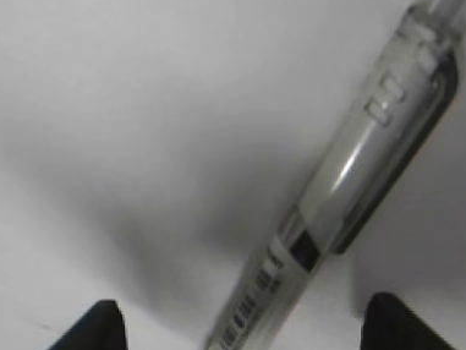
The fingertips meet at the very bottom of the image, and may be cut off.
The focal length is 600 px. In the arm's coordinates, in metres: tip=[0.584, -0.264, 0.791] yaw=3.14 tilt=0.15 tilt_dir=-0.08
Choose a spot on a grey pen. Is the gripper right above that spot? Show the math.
Grey pen: pixel (310, 241)
Where the gripper would land: (248, 325)
Error right in the picture ≈ 0.012 m
Error up in the picture ≈ 0.020 m
Picture right, in the arm's axes = (cos(yaw), sin(yaw)) = (cos(3.14), sin(3.14)) = (-1.000, 0.002)
Picture up, in the arm's axes = (-sin(yaw), cos(yaw)) = (-0.002, -1.000)
Move = error right · picture right + error up · picture up = 0.012 · (-1.000, 0.002) + 0.020 · (-0.002, -1.000) = (-0.012, -0.020) m
New position = tip + move = (0.584, -0.264) + (-0.012, -0.020) = (0.572, -0.284) m
Distance to move = √((-0.012)² + (-0.020)²) = 0.023 m
Lined up (within 0.02 m)? 0.023 ≥ 0.02, so no
